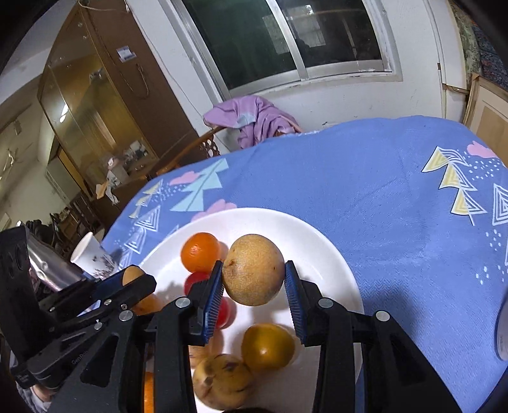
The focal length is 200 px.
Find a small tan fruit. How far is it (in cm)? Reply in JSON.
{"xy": [253, 270], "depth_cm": 10.5}
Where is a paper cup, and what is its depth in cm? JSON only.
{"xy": [89, 255], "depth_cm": 24.1}
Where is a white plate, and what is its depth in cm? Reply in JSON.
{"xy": [298, 380], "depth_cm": 10.1}
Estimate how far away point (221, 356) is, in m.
0.10
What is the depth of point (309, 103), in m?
0.95
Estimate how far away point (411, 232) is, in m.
0.15
